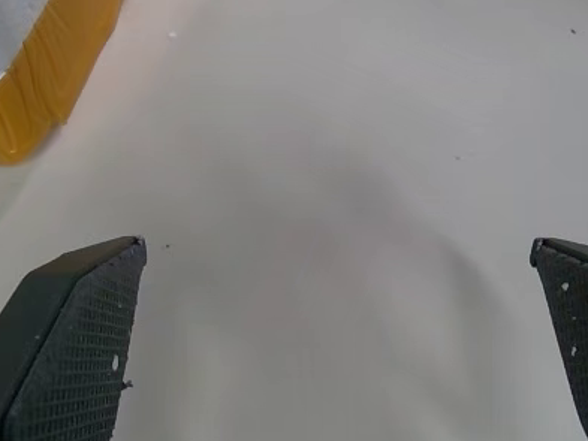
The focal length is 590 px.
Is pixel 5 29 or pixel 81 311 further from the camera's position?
pixel 5 29

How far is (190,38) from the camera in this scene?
0.639 feet

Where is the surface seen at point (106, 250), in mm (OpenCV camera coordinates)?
(-29, 5, 92)

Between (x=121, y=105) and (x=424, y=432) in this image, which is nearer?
(x=424, y=432)

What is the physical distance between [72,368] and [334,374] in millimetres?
86

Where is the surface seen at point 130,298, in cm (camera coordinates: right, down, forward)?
(-2.7, 1.3, 9.7)

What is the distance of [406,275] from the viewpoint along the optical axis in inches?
6.15

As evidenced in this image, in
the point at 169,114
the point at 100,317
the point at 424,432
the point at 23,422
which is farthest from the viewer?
the point at 169,114

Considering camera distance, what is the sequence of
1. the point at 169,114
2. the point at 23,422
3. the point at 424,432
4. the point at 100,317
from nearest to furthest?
1. the point at 23,422
2. the point at 100,317
3. the point at 424,432
4. the point at 169,114

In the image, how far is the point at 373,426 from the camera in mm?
141

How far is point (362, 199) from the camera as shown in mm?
165

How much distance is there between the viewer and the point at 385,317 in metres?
0.15

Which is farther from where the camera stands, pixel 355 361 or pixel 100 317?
pixel 355 361

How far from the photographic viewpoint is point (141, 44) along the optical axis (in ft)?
0.64

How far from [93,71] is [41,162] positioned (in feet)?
0.12

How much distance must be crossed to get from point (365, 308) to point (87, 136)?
0.10 meters

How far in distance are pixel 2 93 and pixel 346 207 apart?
0.10 meters

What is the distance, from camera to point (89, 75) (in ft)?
0.62

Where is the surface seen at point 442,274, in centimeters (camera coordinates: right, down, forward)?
(3.9, 1.4, 15.6)

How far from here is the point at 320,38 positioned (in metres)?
0.19

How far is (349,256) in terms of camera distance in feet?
0.52

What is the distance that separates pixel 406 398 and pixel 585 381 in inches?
2.47

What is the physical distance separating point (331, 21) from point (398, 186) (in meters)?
0.07
